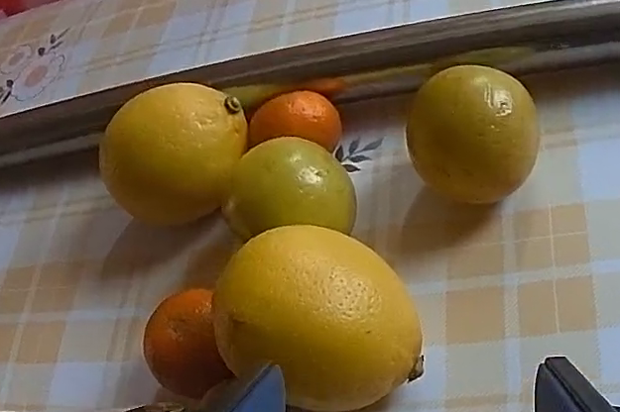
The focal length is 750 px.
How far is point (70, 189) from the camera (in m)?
0.331
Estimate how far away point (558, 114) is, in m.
0.278
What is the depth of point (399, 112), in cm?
30.1
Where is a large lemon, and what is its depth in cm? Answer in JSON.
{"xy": [303, 297], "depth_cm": 19.8}
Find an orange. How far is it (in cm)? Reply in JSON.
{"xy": [303, 114], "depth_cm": 27.4}
